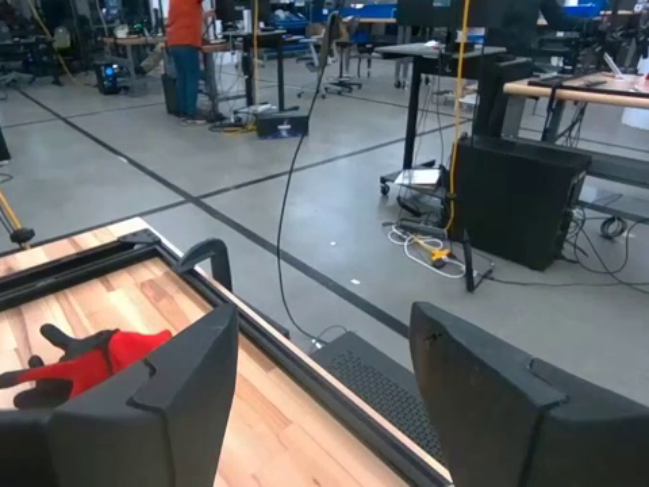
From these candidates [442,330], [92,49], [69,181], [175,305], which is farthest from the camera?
[92,49]

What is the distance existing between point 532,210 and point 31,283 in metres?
2.247

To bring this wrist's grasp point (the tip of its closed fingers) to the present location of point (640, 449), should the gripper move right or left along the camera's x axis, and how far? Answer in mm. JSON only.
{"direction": "right", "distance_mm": 32}

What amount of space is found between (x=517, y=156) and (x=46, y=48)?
23.291ft

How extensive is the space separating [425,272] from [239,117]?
356.2 cm

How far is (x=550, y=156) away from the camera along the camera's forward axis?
2238 mm

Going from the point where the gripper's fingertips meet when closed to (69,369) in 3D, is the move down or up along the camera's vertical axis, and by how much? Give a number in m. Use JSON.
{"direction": "down", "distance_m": 0.120}

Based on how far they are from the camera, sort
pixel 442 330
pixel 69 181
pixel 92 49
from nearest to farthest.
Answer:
pixel 442 330
pixel 69 181
pixel 92 49

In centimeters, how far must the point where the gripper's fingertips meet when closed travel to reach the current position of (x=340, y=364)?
69.7

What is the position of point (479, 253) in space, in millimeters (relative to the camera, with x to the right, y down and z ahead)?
(867, 58, 2548)

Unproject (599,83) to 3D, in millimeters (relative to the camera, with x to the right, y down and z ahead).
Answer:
(1432, -838, 2406)

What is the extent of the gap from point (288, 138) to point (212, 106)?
1.308 meters

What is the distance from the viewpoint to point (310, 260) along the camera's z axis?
2479 mm

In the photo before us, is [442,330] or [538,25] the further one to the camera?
[538,25]

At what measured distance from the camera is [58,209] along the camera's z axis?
3060 millimetres

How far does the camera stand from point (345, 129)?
196.17 inches

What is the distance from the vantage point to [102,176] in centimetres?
363.8

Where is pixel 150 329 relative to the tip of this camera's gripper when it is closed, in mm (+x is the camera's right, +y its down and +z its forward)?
(-246, 101, 484)

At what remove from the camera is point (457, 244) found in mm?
2619

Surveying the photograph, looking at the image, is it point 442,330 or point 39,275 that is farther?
point 39,275

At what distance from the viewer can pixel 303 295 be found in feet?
7.168

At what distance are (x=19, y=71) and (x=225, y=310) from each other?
27.293ft

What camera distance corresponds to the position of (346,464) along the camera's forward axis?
428 millimetres

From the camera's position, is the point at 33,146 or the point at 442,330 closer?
the point at 442,330

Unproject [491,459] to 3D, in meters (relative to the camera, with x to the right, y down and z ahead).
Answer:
(0.027, 0.036, 0.074)

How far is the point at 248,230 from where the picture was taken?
109.87 inches

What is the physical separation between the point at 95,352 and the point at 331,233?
91.14 inches
